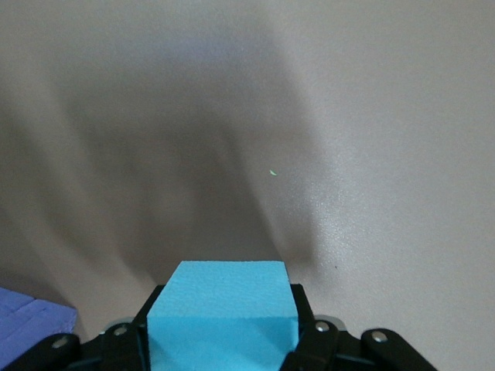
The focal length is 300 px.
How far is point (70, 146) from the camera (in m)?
0.17
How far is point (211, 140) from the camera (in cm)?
16.2
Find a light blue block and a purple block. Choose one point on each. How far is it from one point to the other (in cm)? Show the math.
Light blue block: pixel (222, 314), depth ~ 11.5 cm
Purple block: pixel (29, 318), depth ~ 16.1 cm
Offset in the image plane ~ 11.1 cm
Depth offset = 16.1 - 11.5 = 4.6 cm
Total distance = sqrt(offset in the image plane**2 + depth offset**2) = sqrt(11.1**2 + 4.6**2) = 12.0 cm
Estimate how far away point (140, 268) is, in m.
0.17
